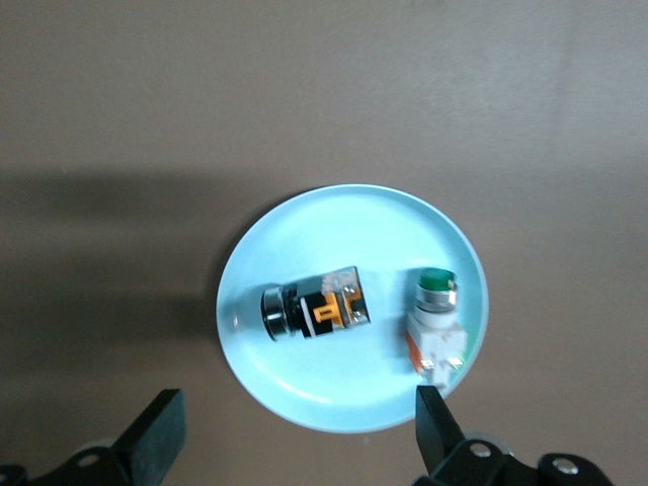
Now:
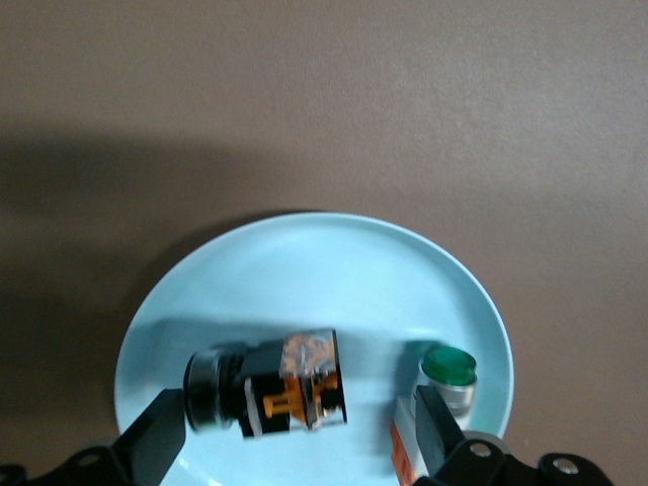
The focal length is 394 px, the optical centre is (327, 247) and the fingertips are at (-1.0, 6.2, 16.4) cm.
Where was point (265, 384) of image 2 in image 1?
[313, 300]
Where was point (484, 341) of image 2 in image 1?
[461, 262]
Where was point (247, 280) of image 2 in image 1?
[291, 240]
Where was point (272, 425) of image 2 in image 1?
[321, 328]
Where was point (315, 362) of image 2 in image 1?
[344, 284]
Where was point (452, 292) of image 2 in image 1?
[434, 231]
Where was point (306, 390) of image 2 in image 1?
[340, 301]
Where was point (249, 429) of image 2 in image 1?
[307, 332]
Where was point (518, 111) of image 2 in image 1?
[464, 98]
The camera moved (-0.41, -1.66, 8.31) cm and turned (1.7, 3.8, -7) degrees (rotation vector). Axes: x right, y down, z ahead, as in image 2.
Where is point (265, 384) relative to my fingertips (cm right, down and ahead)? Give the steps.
Match in image 1: (313, 300)
Lens distortion: small
Corrected for the turn = (313, 300) rotated by (-1.7, -3.8, 7) degrees = (280, 309)
Disparity in y = 309 − 384 = -75 px
Pixels from centre = 309 − 247 = 62 px
Depth = (focal length × move down − pixels from centre × move ahead) / disparity = (394 × (-1.66) − 62 × 8.31) / (-75) = (-654.04 − 515.22) / (-75) = -1169.26 / (-75) = 15.6 cm
Right of the camera = (x − centre x) × depth / focal length = (265 − 327) × 15.6 / 394 = -2.5 cm
Down from the camera = (y − centre y) × depth / focal length = (384 − 247) × 15.6 / 394 = 5.4 cm
Offset = (right, down, depth) − fingertips = (-2.5, 5.4, 15.6) − (-1.0, 6.2, 16.4) = (-1.5, -0.8, -0.8) cm
Would closing now pinch that exact spot? yes
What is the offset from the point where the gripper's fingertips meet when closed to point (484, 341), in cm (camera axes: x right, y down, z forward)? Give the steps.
Match in image 1: (461, 262)
Lens distortion: small
Corrected for the turn = (461, 262) rotated by (-1.7, -3.8, 7) degrees = (429, 288)
Disparity in x = 429 − 484 = -55 px
Pixels from centre = 429 − 327 = 102 px
Depth = (focal length × move right − pixels from centre × move ahead) / disparity = (394 × (-0.41) − 102 × 8.31) / (-55) = (-161.54 − 847.62) / (-55) = -1009.16 / (-55) = 18.3 cm
Right of the camera = (x − centre x) × depth / focal length = (484 − 327) × 18.3 / 394 = 7.3 cm
Down from the camera = (y − centre y) × depth / focal length = (341 − 247) × 18.3 / 394 = 4.4 cm
Offset = (right, down, depth) − fingertips = (7.3, 4.4, 18.3) − (-1.0, 6.2, 16.4) = (8.3, -1.8, 1.9) cm
Would closing now pinch that exact spot? no
